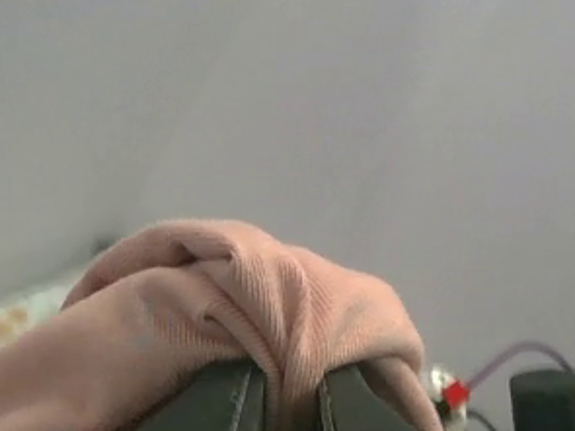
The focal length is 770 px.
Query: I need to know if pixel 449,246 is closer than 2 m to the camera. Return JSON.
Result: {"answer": true}
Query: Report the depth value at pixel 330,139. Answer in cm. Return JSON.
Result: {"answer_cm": 96.7}
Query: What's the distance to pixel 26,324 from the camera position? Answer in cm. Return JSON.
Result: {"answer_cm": 90.8}
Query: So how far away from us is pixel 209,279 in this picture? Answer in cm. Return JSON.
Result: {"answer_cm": 12.2}
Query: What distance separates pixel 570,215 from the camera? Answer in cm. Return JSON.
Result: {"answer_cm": 86.5}
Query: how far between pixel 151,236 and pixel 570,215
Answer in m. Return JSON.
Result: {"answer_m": 0.809}
